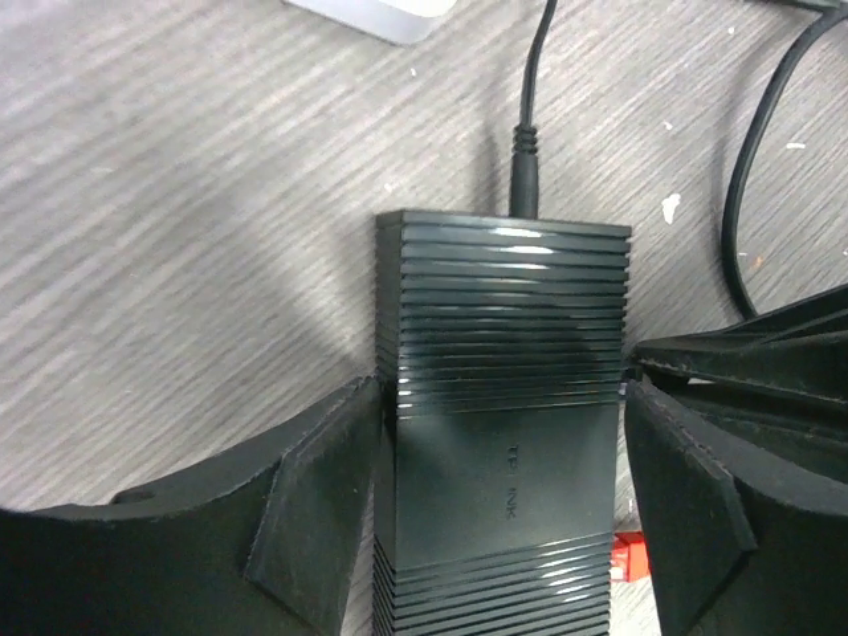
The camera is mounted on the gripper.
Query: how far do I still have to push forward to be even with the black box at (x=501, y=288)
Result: 1.4 centimeters
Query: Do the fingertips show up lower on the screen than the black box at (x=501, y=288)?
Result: Yes
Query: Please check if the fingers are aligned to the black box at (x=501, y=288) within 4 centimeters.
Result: Yes
